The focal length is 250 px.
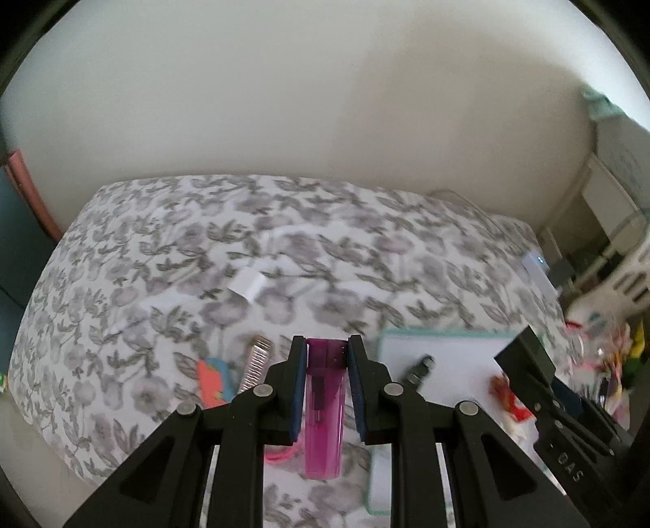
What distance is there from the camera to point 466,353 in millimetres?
309

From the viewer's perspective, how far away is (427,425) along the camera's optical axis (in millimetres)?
55

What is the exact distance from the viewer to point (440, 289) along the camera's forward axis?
369 mm

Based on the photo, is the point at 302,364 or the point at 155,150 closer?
the point at 302,364

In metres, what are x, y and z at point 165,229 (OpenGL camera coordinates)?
(-0.319, 0.100, -0.423)

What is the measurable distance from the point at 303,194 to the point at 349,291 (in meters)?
0.23

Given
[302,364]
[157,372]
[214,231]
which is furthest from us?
[214,231]

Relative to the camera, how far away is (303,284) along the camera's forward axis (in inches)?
14.15

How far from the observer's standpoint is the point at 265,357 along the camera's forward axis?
0.30 m

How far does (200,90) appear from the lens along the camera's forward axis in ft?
1.19

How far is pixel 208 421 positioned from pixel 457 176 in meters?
0.59

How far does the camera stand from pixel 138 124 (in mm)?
408

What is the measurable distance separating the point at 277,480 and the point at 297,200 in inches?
18.21

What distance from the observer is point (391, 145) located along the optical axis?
17.56 inches

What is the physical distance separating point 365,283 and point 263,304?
14.9 cm

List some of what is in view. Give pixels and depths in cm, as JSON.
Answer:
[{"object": "floral-covered bed", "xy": [171, 252], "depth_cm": 39.3}, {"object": "small white block", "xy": [247, 283], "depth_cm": 33.5}, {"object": "translucent purple lighter", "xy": [324, 410], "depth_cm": 10.4}]

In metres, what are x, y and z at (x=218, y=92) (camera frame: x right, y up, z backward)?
(-0.217, 0.383, -0.372)

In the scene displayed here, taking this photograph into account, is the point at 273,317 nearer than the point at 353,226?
Yes
